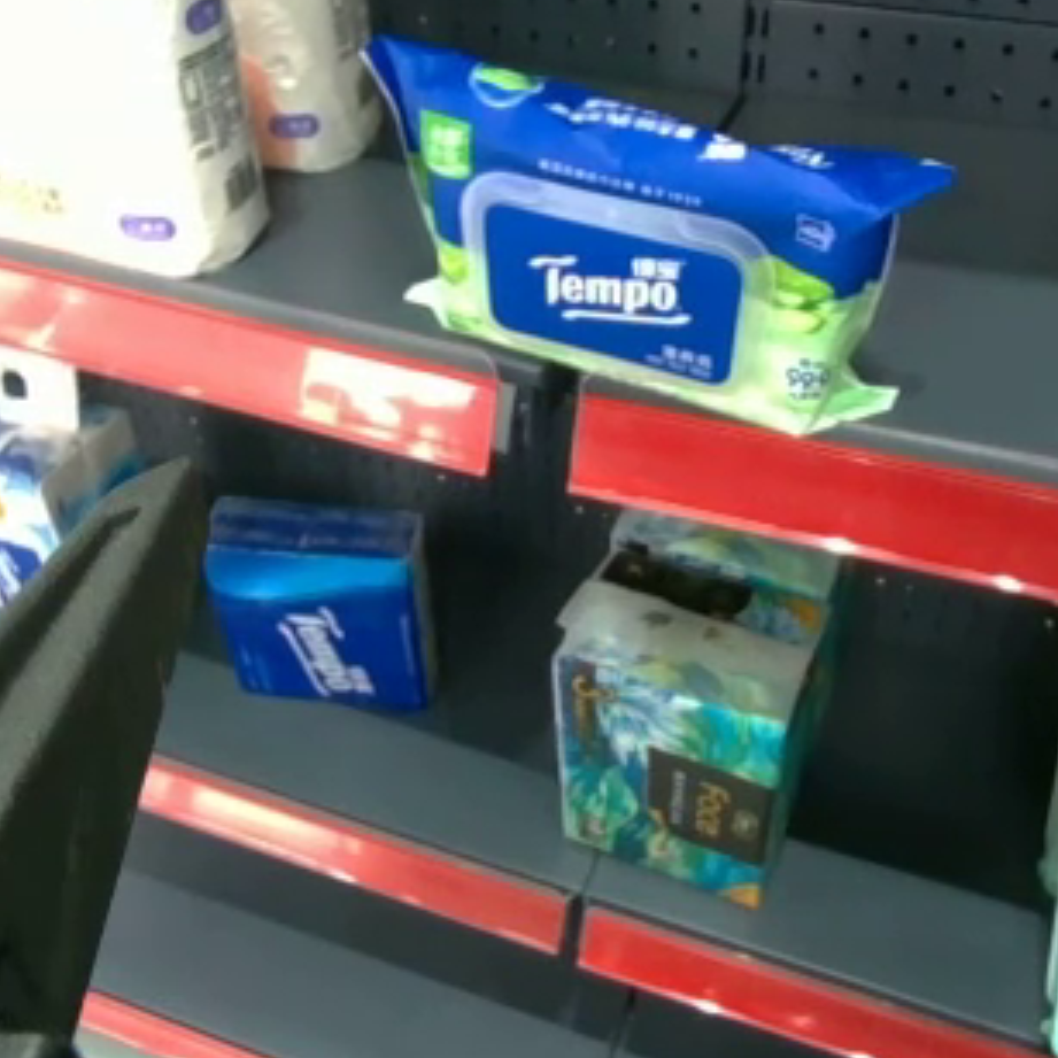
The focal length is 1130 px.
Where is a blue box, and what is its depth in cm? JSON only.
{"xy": [315, 597], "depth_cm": 67.0}
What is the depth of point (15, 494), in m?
0.645
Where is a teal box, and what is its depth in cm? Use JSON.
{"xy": [687, 711], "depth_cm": 55.7}
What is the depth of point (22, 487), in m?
0.641
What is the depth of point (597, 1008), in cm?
85.2
